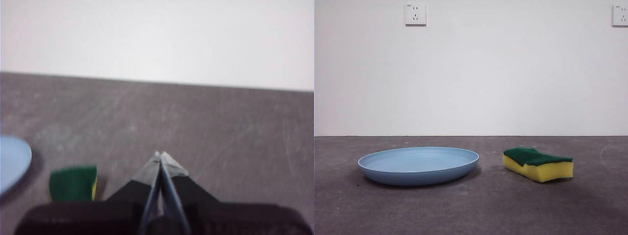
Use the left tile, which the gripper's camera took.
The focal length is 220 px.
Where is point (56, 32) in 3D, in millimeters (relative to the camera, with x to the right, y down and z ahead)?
(-373, -301, 797)

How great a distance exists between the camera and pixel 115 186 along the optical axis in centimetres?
36.3

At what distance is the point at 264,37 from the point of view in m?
0.691

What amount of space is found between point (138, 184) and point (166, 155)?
0.040 m

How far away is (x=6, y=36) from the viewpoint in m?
0.834

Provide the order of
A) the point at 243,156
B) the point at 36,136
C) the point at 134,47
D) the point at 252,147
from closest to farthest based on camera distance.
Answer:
the point at 243,156
the point at 252,147
the point at 36,136
the point at 134,47

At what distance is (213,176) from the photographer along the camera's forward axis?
38.4 cm

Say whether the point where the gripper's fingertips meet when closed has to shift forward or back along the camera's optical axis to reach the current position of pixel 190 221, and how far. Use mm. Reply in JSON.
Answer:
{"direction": "back", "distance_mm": 68}

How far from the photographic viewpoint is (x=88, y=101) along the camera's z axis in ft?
2.160

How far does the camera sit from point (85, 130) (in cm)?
51.2

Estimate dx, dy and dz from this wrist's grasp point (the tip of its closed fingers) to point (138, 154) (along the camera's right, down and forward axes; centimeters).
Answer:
(-4.5, 5.0, 30.2)

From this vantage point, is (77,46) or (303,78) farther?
(77,46)

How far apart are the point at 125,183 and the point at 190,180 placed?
0.291m

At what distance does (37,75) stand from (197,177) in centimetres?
77.7

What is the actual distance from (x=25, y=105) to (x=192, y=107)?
472 mm

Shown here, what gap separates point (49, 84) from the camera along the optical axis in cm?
78.8

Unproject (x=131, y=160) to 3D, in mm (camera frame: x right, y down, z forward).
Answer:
(-56, 83, 420)

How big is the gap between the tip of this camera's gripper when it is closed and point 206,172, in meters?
0.281

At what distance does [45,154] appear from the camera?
43.5cm

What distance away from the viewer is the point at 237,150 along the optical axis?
45.1 centimetres

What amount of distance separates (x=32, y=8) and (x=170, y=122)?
65.3cm

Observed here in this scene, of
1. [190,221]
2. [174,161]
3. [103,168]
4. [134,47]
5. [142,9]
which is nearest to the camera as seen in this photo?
[190,221]

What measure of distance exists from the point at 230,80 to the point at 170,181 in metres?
0.733

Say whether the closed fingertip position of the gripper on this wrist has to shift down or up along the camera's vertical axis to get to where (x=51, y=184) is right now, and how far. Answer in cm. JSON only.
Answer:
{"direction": "down", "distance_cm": 7.3}

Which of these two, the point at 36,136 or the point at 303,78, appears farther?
the point at 303,78

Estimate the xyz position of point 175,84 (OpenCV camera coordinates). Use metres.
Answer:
(0.054, -0.117, 0.797)
